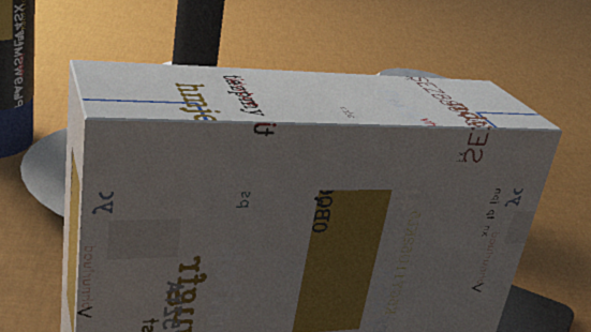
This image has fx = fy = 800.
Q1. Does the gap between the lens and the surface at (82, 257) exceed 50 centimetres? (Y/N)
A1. N

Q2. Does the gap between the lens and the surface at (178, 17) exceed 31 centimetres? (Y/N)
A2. Y

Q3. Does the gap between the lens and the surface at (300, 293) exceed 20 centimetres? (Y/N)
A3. Y

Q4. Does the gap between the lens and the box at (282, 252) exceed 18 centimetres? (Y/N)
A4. Y

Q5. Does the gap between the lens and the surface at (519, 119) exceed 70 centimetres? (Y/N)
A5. N

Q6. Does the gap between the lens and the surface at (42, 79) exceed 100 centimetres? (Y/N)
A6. N

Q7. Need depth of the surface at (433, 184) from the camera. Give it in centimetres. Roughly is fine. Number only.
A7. 35

